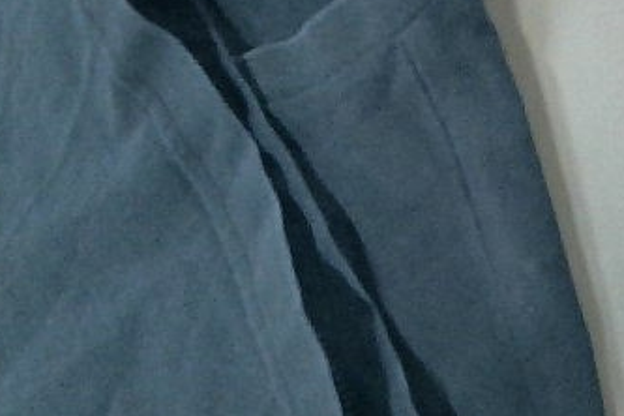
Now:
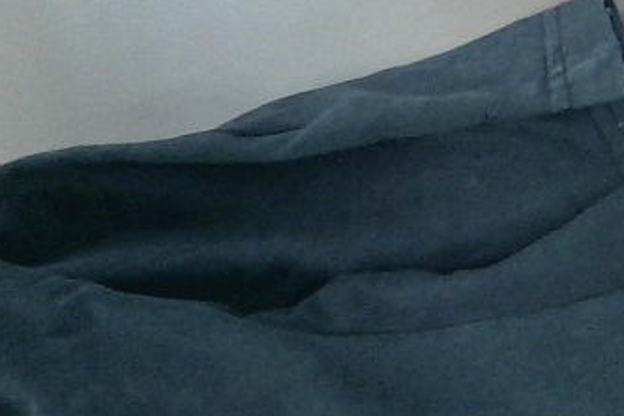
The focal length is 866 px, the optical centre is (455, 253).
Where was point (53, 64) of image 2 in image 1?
out of view
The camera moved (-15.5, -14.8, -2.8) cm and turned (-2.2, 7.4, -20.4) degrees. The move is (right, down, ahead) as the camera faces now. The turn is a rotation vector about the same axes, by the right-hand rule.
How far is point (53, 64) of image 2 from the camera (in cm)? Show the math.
Same point in image 1: out of view, so can't triangulate
Estimated depth ≈ 35.7 cm
